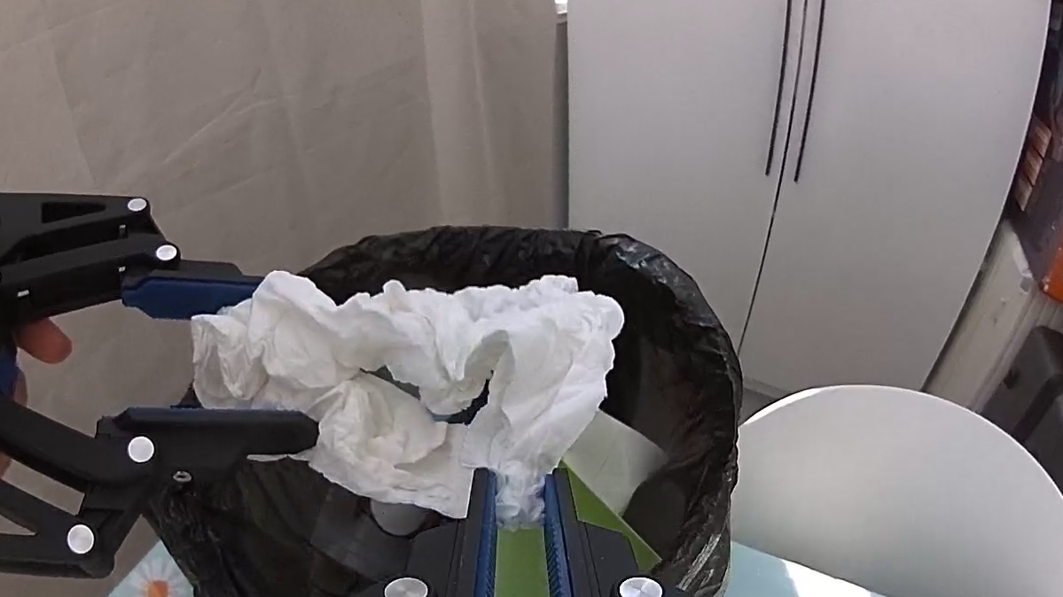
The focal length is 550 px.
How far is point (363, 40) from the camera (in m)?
0.617
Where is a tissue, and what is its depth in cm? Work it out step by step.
Location: (421, 366)
Edge pixels: (403, 503), (407, 291)
Size in pixels = √((407 - 403)² + (503 - 291)²) = 212 px
Actual size ≈ 5.6 cm
Depth = focal length · actual size / size in pixels = 550 · 5.6 / 212 = 14.5 cm
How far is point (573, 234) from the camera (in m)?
0.276
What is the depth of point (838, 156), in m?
0.891
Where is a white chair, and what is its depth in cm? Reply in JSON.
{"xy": [909, 507], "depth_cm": 32.3}
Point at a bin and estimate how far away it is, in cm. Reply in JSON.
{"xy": [698, 329], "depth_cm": 22.0}
